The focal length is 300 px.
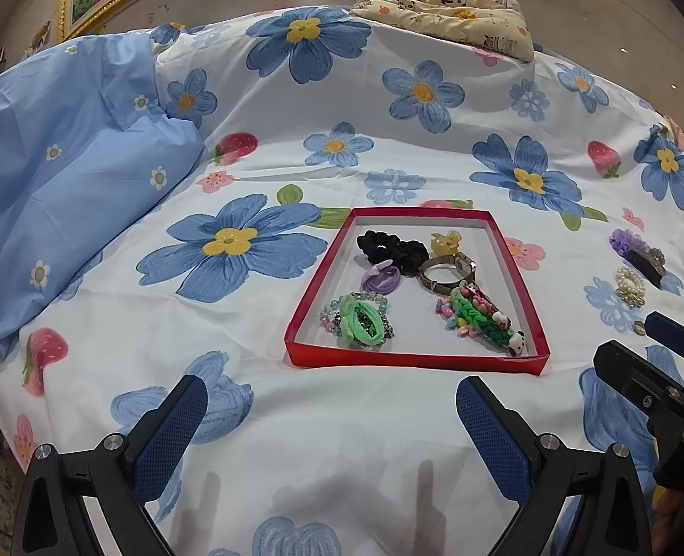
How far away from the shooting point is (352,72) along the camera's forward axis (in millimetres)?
519

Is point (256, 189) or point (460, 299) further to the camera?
point (256, 189)

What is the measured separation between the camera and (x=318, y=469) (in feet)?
0.41

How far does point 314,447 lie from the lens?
5.42 inches

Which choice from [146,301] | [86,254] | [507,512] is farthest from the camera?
[86,254]

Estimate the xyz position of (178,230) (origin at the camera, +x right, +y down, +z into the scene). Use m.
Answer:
(-0.270, -0.082, 0.440)

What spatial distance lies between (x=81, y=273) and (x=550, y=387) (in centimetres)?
62.1

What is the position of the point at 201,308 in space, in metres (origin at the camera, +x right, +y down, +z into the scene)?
(-0.146, 0.031, 0.284)

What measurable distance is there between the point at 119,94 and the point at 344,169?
0.64 meters

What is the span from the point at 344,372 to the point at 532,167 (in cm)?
65.5

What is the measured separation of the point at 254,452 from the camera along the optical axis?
0.14 m

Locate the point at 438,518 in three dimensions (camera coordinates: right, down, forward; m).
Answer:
(0.049, 0.117, 0.105)

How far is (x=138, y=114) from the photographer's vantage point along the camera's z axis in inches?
21.81

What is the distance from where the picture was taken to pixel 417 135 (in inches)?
22.50

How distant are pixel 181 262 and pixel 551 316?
0.46 metres

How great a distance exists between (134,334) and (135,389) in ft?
0.26

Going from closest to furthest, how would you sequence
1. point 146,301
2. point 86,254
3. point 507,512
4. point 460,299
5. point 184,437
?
point 184,437 < point 507,512 < point 460,299 < point 146,301 < point 86,254

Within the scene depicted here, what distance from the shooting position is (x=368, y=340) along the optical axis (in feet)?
0.78

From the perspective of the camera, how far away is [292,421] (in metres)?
0.15

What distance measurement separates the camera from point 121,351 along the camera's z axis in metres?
0.23

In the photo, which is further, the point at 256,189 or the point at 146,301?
the point at 256,189

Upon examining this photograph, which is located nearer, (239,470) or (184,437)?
(184,437)

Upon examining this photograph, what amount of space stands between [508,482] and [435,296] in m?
0.24
